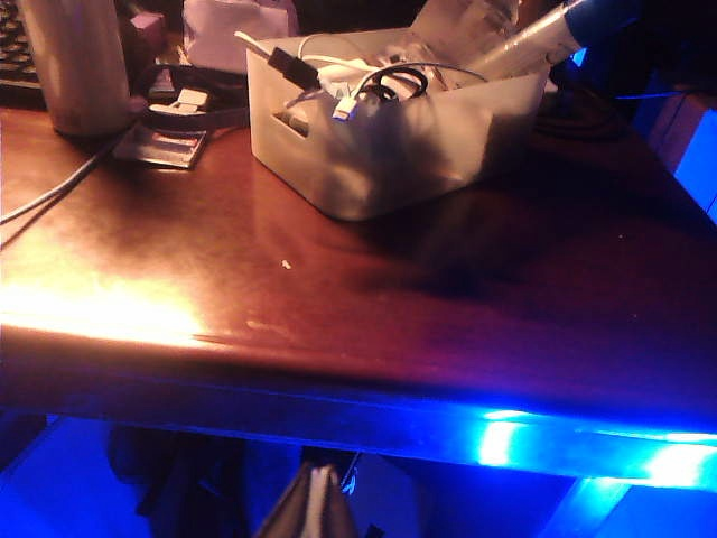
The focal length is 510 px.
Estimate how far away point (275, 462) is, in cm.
71.6
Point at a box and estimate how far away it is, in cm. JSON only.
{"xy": [401, 154], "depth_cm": 35.4}
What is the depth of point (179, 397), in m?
0.268
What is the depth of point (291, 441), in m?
0.281
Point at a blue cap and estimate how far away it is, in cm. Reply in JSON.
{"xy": [594, 19], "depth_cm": 37.0}
